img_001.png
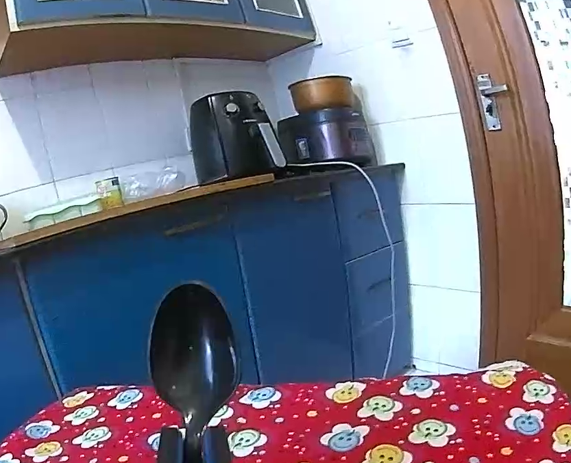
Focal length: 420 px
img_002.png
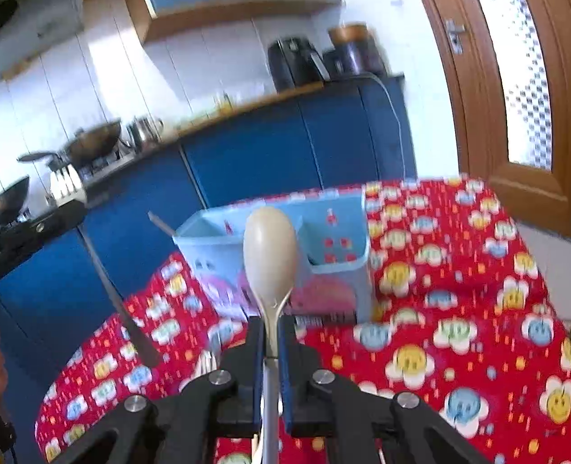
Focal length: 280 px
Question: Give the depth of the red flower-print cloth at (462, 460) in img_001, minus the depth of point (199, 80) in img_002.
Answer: -36.2in

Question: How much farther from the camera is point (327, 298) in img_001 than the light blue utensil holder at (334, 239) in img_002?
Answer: 35.6in

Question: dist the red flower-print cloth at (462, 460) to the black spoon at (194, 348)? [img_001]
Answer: 9.4in

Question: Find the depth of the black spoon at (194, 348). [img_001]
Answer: 5.4in

